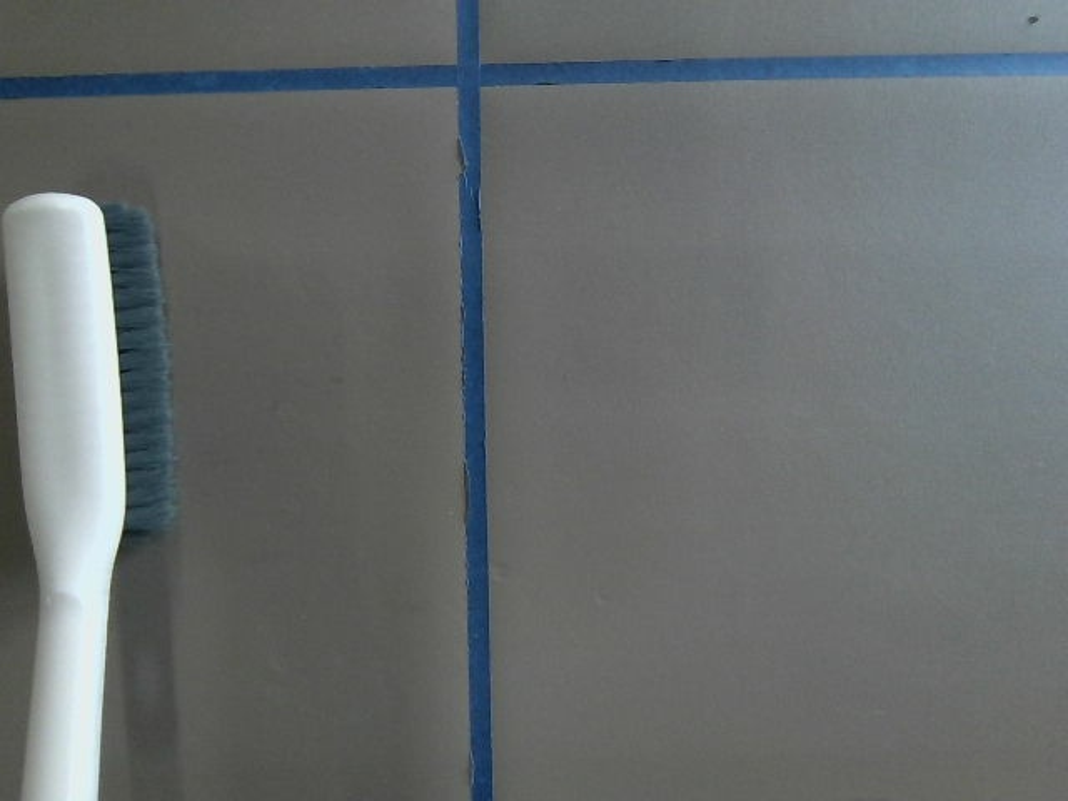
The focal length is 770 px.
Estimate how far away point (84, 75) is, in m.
0.35
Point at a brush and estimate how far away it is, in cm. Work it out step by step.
Pixel: (90, 354)
Endpoints: (83, 199), (101, 723)
Apparent size = √((101 - 83)² + (723 - 199)²) = 524 px
Real size ≈ 20.6 cm
Depth = focal length · real size / apparent size = 770 · 20.6 / 524 = 30.3 cm
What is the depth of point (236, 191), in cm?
35.5
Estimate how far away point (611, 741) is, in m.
0.36
